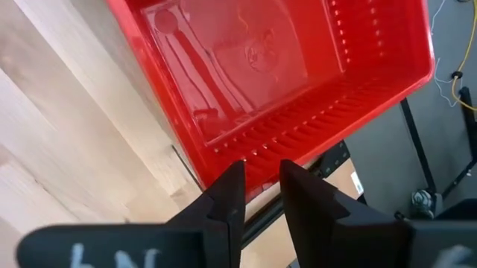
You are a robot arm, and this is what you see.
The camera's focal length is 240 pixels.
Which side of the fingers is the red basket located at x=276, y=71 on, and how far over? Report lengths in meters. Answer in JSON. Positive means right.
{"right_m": 0.02}
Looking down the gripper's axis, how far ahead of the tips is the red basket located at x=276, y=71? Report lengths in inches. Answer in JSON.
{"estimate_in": 4}
